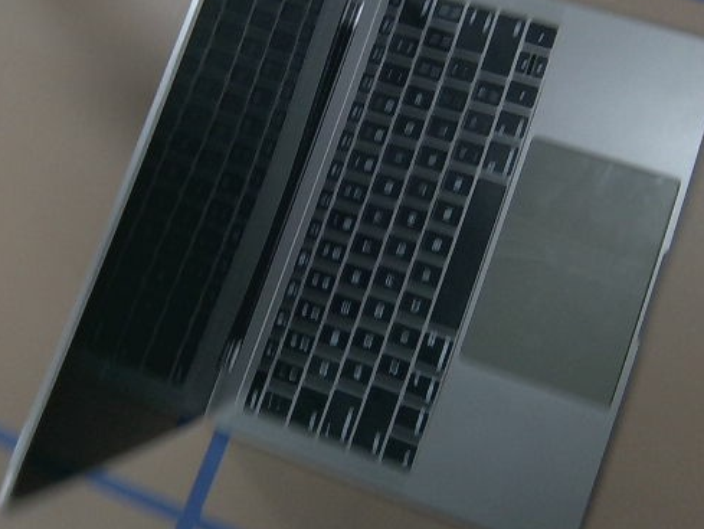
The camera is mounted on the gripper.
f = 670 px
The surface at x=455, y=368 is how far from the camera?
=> Maybe 37.0 centimeters.
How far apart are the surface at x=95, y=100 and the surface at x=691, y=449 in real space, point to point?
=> Estimated: 40.5 centimeters.
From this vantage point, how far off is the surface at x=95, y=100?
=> Roughly 41.4 centimeters.
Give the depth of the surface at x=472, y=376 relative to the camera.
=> It's about 37.1 centimeters away.
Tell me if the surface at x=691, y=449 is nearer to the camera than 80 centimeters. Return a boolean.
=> true
